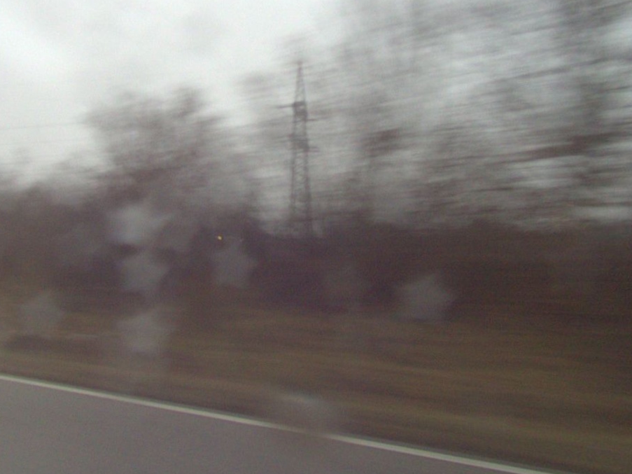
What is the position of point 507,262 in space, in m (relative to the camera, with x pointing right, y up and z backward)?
(2.40, -0.33, -9.63)

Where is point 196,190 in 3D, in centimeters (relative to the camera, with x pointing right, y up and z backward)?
(-216, 82, -1245)

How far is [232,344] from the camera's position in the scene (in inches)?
410

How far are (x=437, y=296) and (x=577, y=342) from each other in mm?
1858

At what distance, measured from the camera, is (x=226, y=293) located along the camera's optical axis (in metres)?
11.8

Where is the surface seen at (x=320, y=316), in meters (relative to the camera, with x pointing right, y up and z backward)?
(0.04, -1.14, -10.54)

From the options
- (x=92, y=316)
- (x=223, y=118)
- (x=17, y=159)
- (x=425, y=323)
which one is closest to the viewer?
(x=425, y=323)

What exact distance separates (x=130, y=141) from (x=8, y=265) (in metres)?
4.31

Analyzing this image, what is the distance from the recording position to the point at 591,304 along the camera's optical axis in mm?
9040

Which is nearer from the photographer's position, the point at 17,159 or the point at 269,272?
the point at 269,272

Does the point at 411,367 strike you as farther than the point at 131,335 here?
No

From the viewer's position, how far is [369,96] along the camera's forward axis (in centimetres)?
1139

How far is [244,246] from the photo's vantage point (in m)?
12.0

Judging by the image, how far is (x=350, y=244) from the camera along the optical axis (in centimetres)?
1121

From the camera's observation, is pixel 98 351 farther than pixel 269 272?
No

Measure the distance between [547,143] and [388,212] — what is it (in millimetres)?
3715

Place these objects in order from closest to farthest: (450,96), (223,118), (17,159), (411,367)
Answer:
(411,367), (450,96), (223,118), (17,159)

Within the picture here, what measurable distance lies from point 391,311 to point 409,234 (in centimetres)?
114

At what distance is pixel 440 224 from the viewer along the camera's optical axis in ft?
33.2

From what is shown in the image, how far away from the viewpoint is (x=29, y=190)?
16984 millimetres

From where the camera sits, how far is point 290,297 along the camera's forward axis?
36.4 feet

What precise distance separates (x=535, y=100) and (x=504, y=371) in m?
5.12

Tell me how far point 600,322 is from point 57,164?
1445 cm
